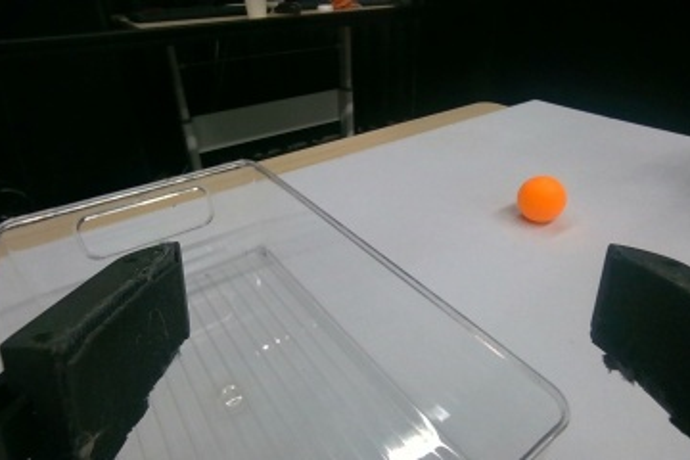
Is a small leftward camera yaw a good way to centre the orange ball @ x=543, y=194?
No
The orange ball would fall on which page of a book spread, right or left, if the image is printed mirrored?
Left
